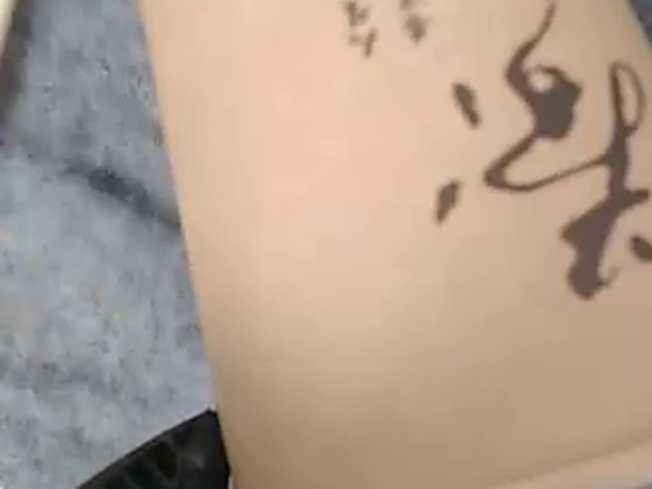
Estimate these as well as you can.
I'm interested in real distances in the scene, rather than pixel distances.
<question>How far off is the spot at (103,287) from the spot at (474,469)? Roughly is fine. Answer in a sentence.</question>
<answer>In the real scene, the spot at (474,469) and the spot at (103,287) are separated by 9 cm, point to point.</answer>
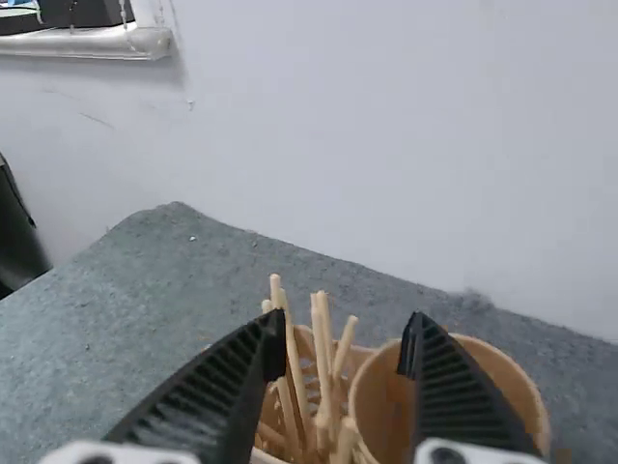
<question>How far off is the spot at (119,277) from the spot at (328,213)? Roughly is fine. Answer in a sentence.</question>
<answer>In the real scene, the spot at (328,213) and the spot at (119,277) are separated by 29 cm, point to point.</answer>
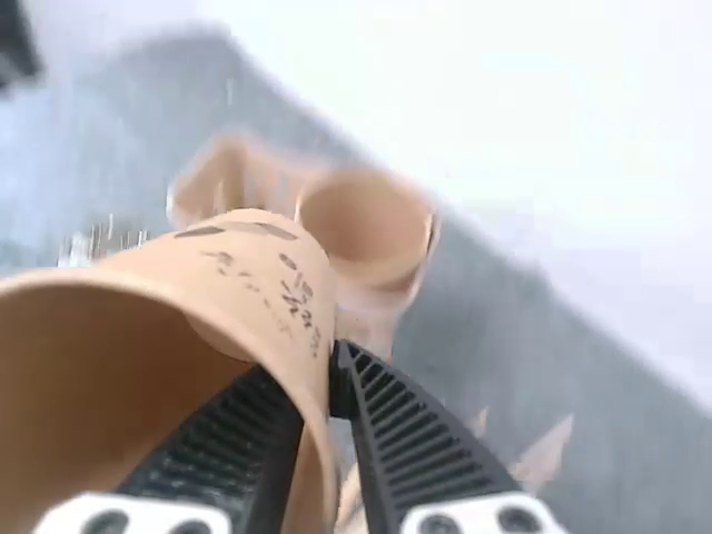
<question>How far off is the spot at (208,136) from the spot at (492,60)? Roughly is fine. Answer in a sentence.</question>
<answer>In the real scene, the spot at (492,60) and the spot at (208,136) are separated by 34 cm, point to point.</answer>
